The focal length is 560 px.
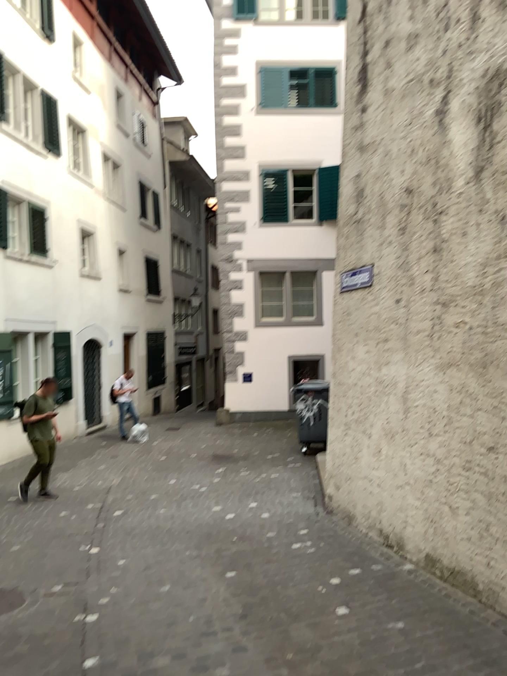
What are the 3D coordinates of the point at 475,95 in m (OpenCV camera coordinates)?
(1.53, -1.67, 3.90)

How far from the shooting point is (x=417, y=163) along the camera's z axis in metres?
4.72

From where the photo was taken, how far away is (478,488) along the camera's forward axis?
375 cm

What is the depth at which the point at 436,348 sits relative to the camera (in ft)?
14.2

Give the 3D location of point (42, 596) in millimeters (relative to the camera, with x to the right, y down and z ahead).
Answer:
(-1712, 2103, 4543)

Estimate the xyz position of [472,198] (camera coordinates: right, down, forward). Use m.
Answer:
(1.50, -0.95, 3.88)

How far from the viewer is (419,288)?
182 inches

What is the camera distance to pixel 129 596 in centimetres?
445

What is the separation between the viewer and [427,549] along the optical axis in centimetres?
436

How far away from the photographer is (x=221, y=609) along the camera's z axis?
408 centimetres

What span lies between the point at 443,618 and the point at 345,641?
0.69m

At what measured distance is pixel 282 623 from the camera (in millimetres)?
3775

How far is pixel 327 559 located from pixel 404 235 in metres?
2.91

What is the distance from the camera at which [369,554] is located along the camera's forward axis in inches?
192
